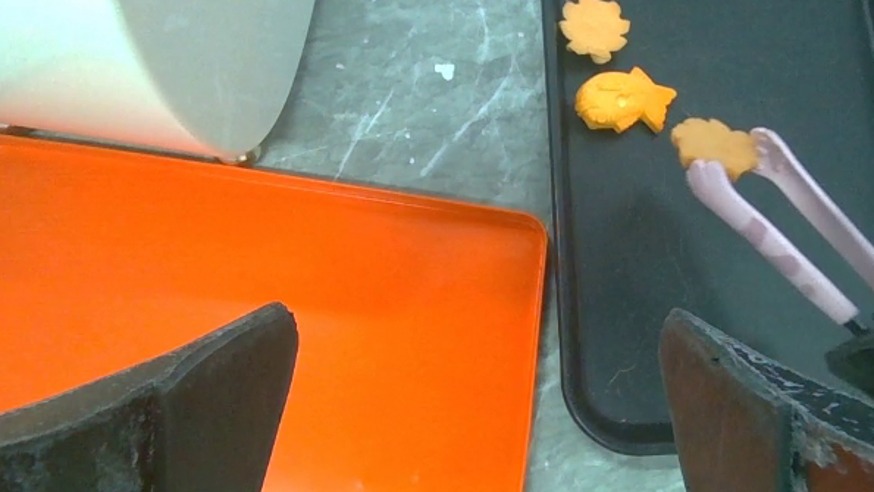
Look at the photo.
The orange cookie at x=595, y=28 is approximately 4 centimeters in width.
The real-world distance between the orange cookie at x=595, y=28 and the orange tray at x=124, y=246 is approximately 30 centimeters.
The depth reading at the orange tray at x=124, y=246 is 34 centimeters.
